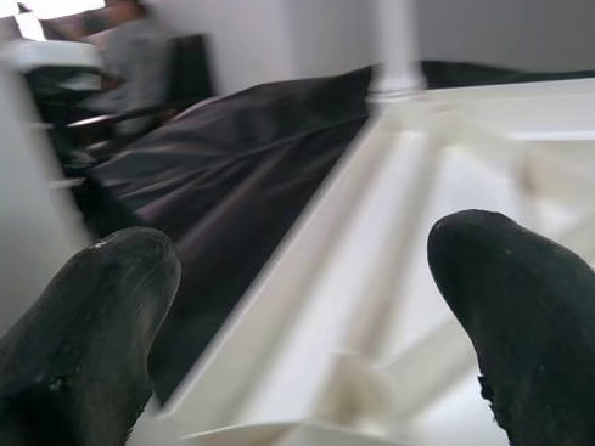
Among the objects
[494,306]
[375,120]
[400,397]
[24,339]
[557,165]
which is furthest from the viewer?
[375,120]

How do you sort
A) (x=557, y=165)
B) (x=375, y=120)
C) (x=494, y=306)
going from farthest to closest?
1. (x=375, y=120)
2. (x=557, y=165)
3. (x=494, y=306)

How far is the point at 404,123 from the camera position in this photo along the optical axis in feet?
1.555

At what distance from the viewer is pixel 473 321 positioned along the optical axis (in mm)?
89

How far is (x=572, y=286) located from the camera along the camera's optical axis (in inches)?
2.77

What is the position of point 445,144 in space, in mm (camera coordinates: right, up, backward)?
(130, 70, -438)

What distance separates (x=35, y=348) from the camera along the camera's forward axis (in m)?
0.061

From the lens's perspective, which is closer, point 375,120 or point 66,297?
point 66,297

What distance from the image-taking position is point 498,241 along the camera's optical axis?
3.27 inches

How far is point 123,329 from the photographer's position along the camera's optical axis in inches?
2.89

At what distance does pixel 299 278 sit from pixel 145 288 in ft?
0.555

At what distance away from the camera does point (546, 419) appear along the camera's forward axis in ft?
0.236

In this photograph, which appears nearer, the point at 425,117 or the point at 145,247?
the point at 145,247

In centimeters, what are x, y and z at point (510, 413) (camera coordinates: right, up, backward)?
(3.2, -2.9, -8.0)

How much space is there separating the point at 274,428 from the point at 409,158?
285 mm

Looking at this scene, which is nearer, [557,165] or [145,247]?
[145,247]

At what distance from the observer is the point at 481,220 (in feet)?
0.304

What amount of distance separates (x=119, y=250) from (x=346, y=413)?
13.2 cm

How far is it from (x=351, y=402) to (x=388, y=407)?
0.014 metres

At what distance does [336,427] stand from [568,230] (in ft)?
0.578

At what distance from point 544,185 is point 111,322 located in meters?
0.328

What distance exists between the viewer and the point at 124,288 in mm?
74

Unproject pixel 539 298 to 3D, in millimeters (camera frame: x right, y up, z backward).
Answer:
(34, -10, -72)
